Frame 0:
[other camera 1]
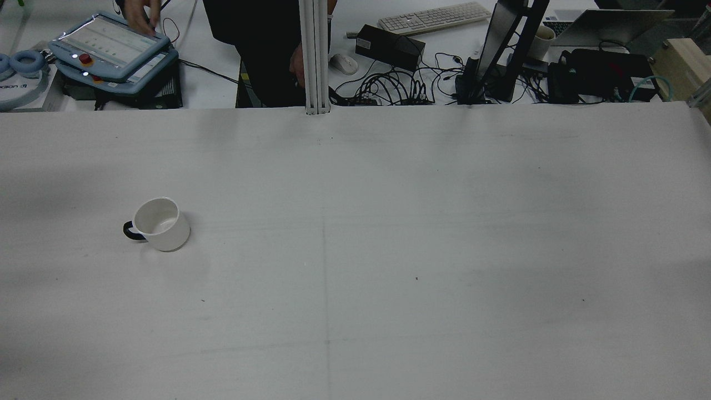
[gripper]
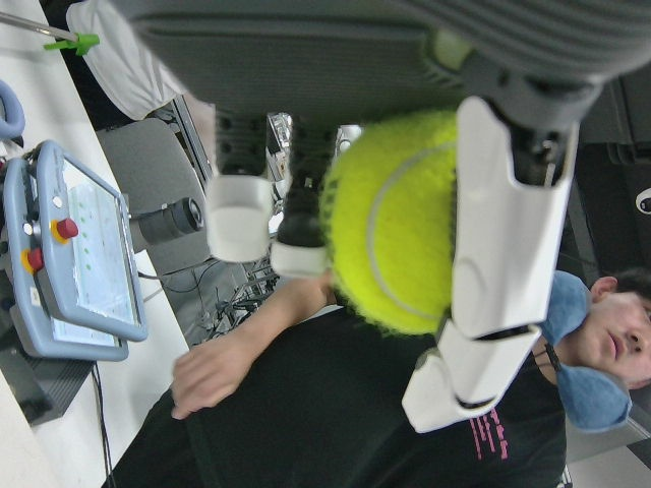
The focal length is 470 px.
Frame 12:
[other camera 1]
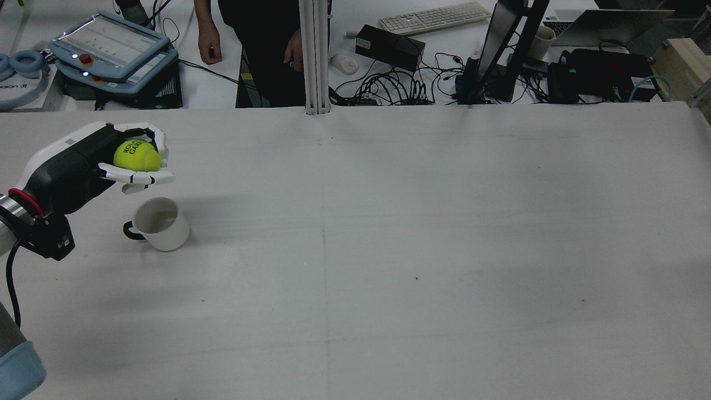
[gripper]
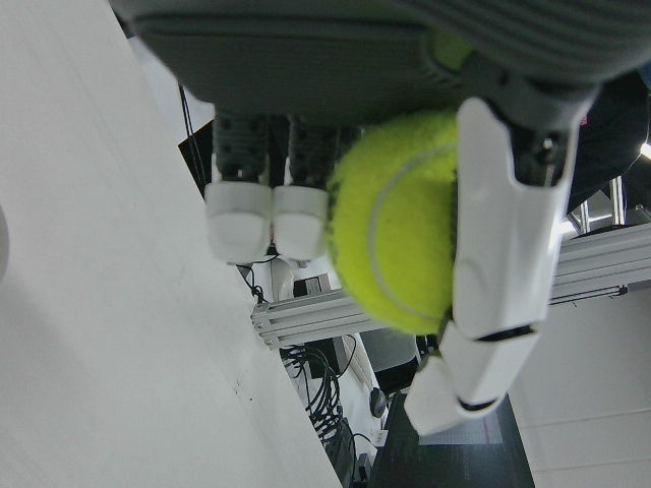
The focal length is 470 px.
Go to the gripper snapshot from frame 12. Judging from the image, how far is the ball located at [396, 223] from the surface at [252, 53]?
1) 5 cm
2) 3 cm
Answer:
1
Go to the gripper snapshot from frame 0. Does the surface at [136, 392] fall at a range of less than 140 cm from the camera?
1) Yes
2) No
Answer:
1
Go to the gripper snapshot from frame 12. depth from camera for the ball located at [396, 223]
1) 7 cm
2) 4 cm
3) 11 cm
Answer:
3
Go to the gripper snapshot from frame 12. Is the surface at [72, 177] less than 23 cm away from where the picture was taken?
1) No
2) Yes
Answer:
1
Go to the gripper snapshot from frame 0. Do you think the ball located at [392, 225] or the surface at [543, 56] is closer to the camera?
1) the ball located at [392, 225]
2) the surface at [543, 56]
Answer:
2
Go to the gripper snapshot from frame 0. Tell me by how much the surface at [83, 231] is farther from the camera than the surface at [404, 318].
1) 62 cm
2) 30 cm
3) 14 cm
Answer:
1
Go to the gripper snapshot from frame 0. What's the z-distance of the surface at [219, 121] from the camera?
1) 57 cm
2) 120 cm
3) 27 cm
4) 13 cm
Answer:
4
